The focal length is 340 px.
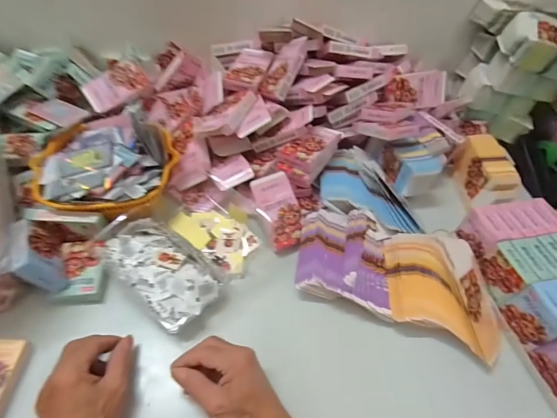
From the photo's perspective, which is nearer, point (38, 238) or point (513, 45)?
point (38, 238)

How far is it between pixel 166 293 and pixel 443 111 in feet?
2.073

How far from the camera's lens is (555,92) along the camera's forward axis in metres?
0.669

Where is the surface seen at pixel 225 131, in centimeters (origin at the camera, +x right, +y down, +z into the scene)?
(-8.8, -12.9, 56.0)

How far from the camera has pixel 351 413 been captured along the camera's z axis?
499 mm

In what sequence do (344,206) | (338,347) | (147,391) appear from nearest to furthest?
(147,391) < (338,347) < (344,206)

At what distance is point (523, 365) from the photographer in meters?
0.459

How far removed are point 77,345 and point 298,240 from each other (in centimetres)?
32.9

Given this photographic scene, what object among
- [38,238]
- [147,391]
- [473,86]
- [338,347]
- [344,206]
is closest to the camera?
[147,391]

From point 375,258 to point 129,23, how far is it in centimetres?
108.0

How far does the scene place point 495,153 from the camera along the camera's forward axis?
2.094 feet

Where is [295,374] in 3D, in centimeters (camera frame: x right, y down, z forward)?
(2.7, 25.5, 52.0)

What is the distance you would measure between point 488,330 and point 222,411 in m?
0.366

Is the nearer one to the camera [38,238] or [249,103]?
[38,238]

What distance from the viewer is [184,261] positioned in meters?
0.483

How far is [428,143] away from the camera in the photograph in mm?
637

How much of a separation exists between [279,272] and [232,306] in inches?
3.55

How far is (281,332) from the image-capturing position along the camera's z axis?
533mm

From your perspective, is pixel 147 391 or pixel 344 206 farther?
pixel 344 206

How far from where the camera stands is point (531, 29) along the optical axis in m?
0.603

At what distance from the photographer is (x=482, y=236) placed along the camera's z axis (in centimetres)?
51.0

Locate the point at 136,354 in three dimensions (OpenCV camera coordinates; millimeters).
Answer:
(-186, 190, 440)

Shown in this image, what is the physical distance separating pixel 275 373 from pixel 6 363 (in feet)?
1.145
